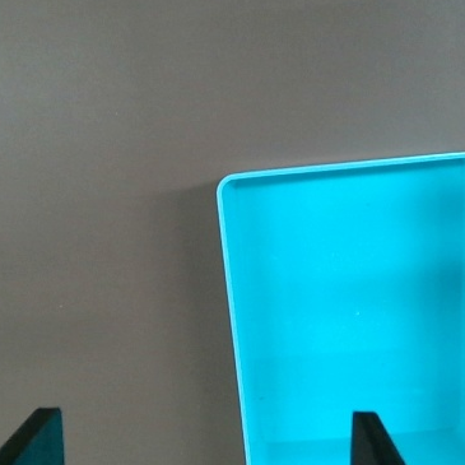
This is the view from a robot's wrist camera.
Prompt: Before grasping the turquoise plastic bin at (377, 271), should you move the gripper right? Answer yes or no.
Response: Yes.

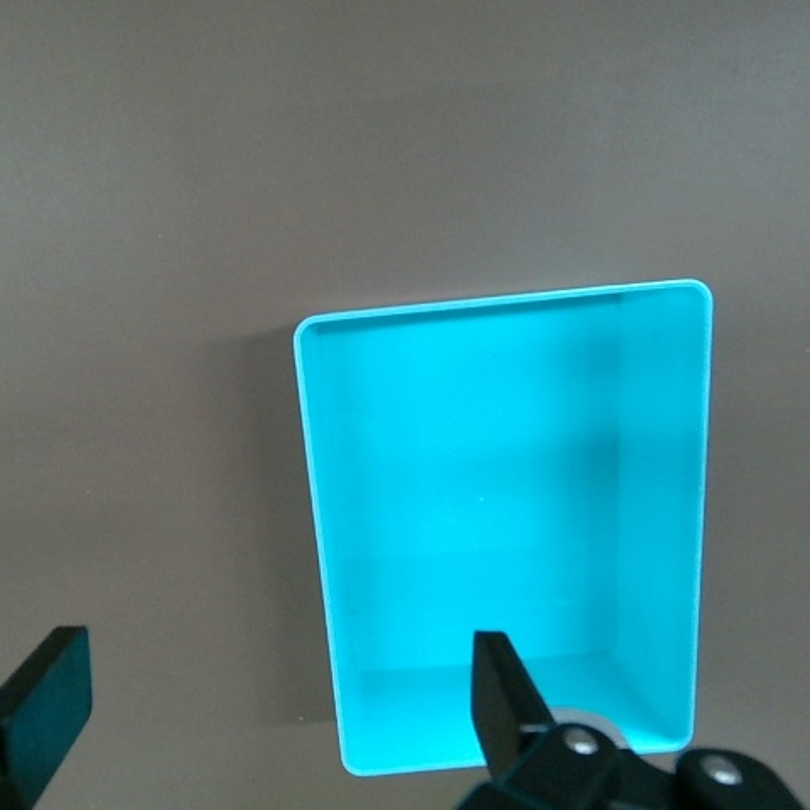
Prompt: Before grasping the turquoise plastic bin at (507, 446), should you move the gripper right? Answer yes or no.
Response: Yes.

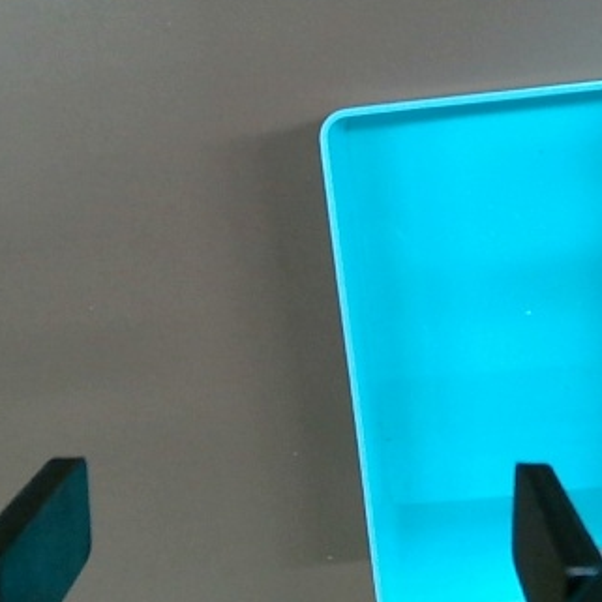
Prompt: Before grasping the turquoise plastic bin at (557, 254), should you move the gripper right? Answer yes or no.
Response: Yes.

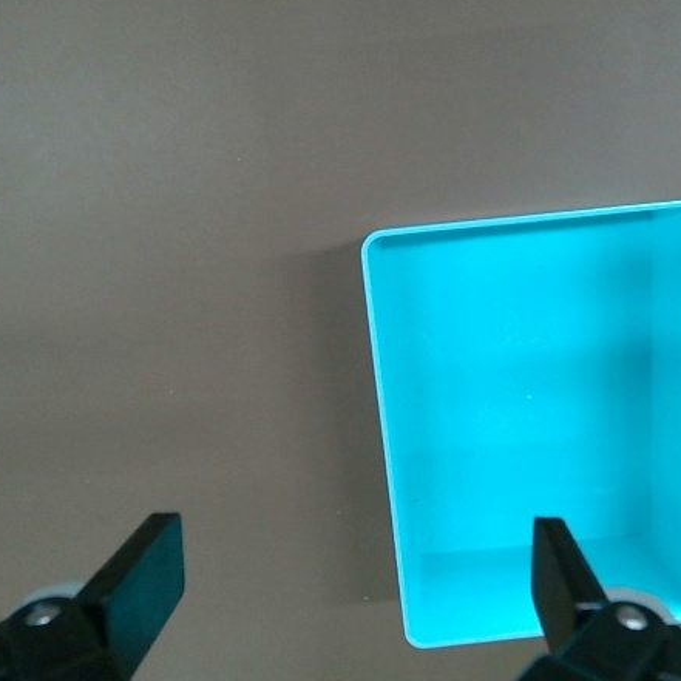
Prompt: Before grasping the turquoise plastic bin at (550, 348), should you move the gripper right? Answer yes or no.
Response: Yes.

